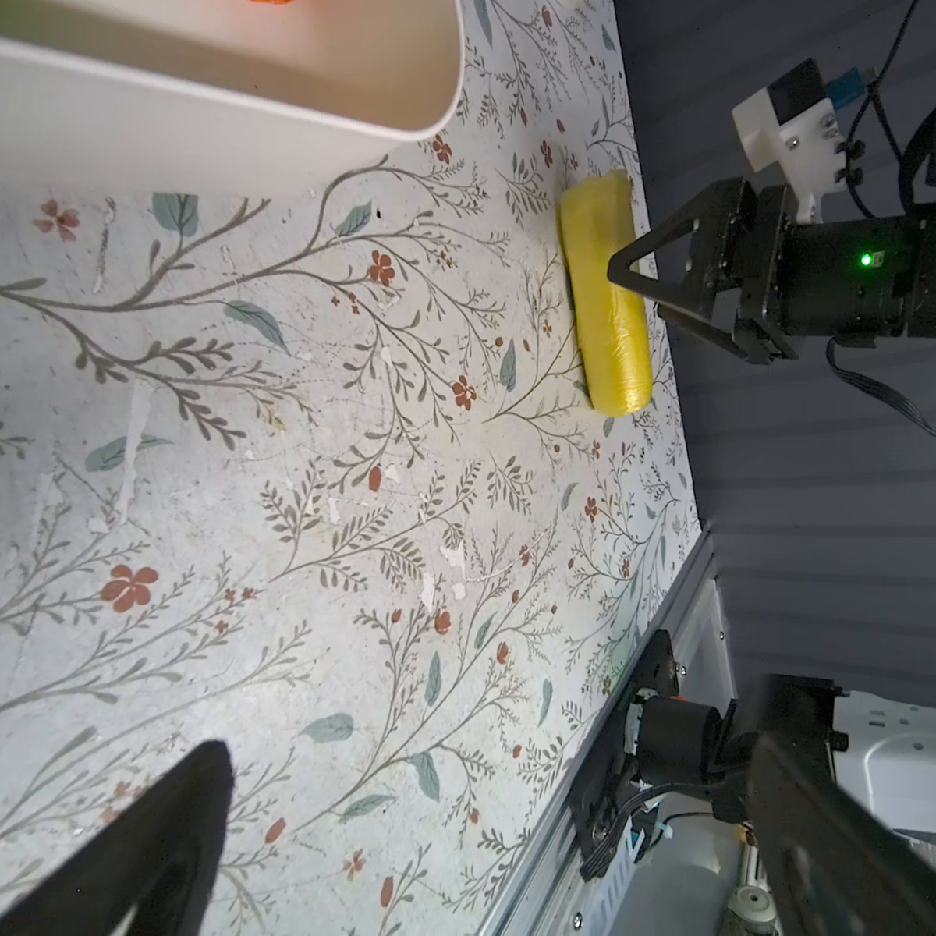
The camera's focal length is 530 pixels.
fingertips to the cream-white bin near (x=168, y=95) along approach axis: 2.5 inches.
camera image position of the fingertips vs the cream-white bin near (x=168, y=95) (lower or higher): Lower.
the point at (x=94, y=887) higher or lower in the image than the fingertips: Lower.
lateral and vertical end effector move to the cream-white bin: 2.5 inches left and 4.1 inches up.
